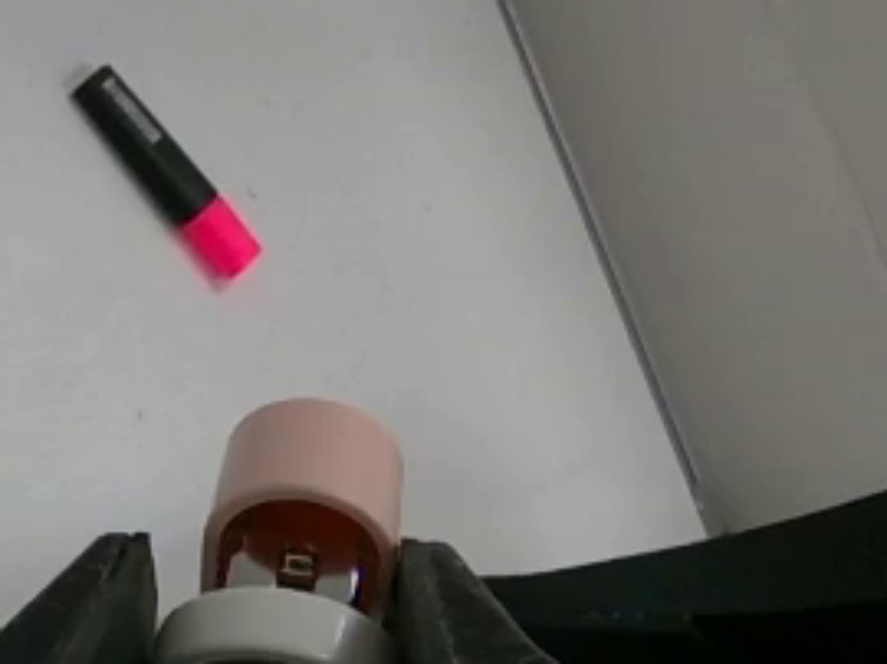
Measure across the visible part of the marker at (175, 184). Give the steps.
Actual size ≈ 10.2 cm
Edges: (89, 80), (244, 268)
Size in pixels = √((244 - 89)² + (268 - 80)²) = 244 px
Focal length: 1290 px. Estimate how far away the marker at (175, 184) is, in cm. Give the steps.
Distance = focal length · actual size / size in pixels = 1290 · 10.2 / 244 = 53.9 cm
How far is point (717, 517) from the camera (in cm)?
92.1
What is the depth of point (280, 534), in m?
0.145
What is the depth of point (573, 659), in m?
0.182
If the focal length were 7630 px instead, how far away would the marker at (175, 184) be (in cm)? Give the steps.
Distance = focal length · actual size / size in pixels = 7630 · 10.2 / 244 = 319.0 cm
